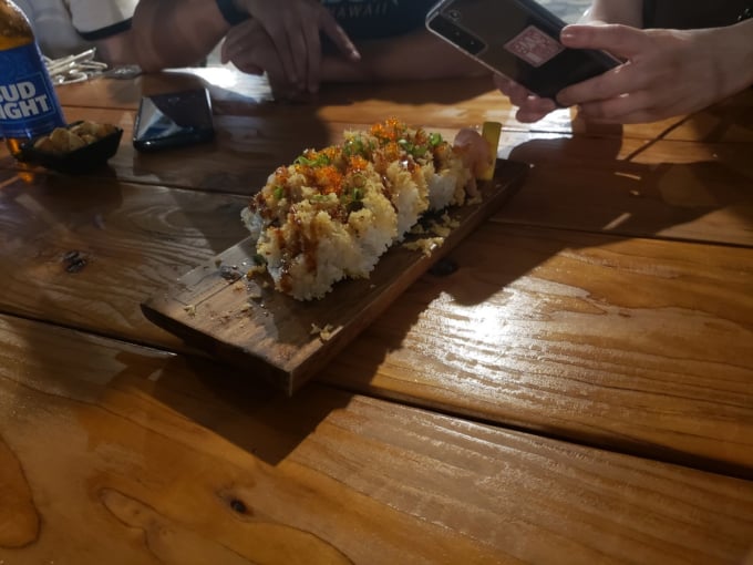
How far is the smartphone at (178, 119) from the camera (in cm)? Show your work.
Edges: (133, 126), (212, 113)
Physical span parallel to the image plane ≈ 9.1 cm
Span in the image = √((212 − 133)² + (126 − 113)²) = 80 px
Focal length ≈ 570 px
Distance = focal length × physical span ÷ span in the image = 570 × 9.1 ÷ 80 = 64.8 cm
